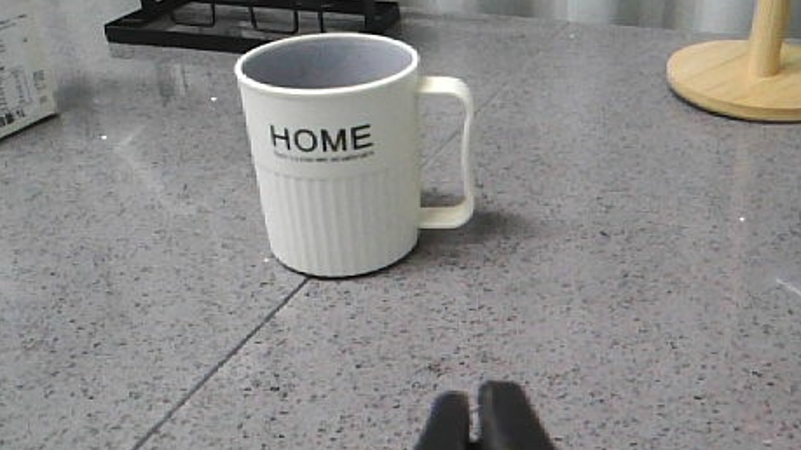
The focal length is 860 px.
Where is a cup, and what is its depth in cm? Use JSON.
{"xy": [332, 98], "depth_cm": 35.7}
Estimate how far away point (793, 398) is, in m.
0.330
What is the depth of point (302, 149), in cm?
37.1
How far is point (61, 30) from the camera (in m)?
0.767
